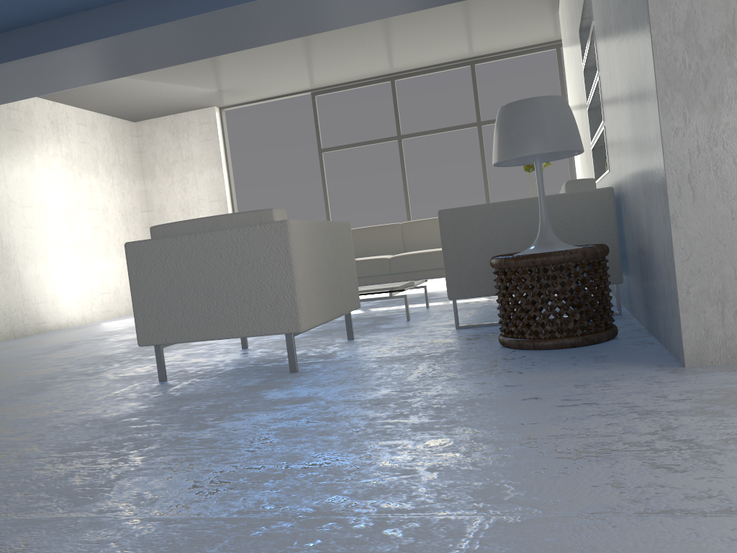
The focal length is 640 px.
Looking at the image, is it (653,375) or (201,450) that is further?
(653,375)

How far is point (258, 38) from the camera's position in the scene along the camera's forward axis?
31.2 inches

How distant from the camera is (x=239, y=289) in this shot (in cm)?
251

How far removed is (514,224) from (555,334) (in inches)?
31.8

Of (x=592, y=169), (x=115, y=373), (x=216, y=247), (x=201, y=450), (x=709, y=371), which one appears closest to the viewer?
(x=201, y=450)

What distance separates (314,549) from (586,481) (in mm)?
479

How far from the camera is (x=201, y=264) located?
2.55 meters

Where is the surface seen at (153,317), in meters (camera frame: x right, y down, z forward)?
(-0.88, 0.17, 2.63)

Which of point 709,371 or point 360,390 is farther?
point 360,390

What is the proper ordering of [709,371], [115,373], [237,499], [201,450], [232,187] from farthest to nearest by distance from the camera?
1. [232,187]
2. [115,373]
3. [709,371]
4. [201,450]
5. [237,499]

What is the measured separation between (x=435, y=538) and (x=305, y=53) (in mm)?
6182

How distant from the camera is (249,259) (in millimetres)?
2493

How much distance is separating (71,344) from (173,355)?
184cm

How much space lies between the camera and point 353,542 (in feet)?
3.19

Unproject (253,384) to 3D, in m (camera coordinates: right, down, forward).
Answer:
(-0.42, 0.40, 2.35)

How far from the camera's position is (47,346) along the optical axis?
4.94 meters

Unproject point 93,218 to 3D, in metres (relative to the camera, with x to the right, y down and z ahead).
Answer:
(-3.23, -0.68, 7.52)

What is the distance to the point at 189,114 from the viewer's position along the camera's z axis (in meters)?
8.25

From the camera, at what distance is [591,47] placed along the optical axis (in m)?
3.58

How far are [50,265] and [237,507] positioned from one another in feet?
21.2

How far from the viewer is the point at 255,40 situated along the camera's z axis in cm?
80

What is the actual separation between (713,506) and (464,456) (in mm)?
474

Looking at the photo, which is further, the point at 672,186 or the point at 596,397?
the point at 672,186
